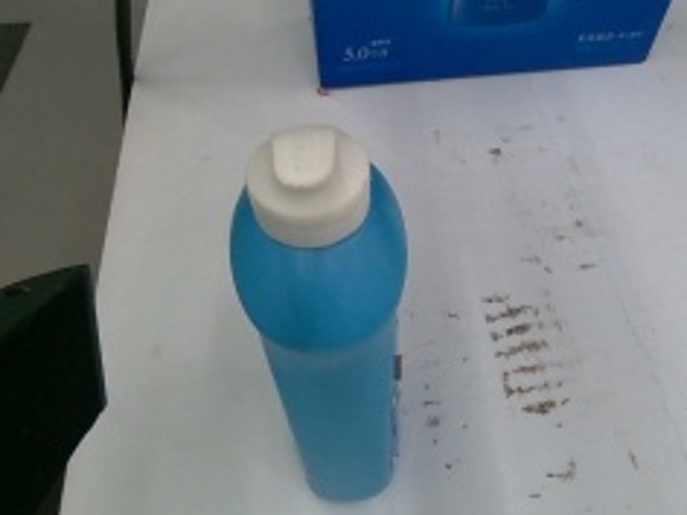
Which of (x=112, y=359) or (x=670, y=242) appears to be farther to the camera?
(x=670, y=242)

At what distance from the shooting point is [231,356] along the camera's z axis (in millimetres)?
345

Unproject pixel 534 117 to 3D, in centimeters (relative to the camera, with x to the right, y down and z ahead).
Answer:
(13.4, -9.8, 44.3)

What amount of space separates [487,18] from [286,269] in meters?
0.331

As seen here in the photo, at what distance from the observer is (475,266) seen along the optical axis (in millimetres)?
372

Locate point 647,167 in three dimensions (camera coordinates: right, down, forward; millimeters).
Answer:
(198, -59, 412)

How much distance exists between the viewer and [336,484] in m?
0.274

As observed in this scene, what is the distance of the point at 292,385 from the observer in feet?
0.660

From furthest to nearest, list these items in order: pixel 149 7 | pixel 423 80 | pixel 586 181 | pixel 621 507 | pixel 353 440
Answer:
pixel 149 7, pixel 423 80, pixel 586 181, pixel 621 507, pixel 353 440

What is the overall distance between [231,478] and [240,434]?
0.072ft

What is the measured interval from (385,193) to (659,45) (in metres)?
0.406

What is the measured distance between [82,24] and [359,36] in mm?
1537

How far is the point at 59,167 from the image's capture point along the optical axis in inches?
54.65

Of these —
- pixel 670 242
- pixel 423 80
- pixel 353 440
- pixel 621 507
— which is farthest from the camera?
pixel 423 80

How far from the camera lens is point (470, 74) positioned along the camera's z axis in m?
0.469

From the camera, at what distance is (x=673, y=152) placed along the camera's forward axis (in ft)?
1.374

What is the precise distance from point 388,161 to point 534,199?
0.320 feet

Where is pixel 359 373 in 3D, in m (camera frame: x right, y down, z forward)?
(0.005, 0.035, 0.193)

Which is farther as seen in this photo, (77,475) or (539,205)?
(539,205)

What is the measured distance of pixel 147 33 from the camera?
0.528m

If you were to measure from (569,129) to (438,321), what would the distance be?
182mm

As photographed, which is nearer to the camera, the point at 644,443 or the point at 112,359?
the point at 644,443

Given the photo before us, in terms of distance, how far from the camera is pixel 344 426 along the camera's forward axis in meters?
0.222
